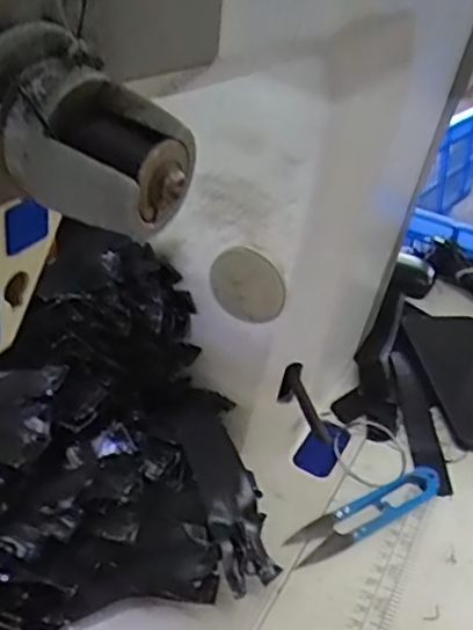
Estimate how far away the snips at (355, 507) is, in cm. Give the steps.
Opposite edges: (285, 546), (431, 468)
Actual span ≈ 10.7 cm
Span in pixels = √((431 - 285)² + (546 - 468)²) = 166 px
Focal length ≈ 670 px
Distance from the camera = focal length · actual span / span in pixels = 670 · 10.7 / 166 = 43.2 cm
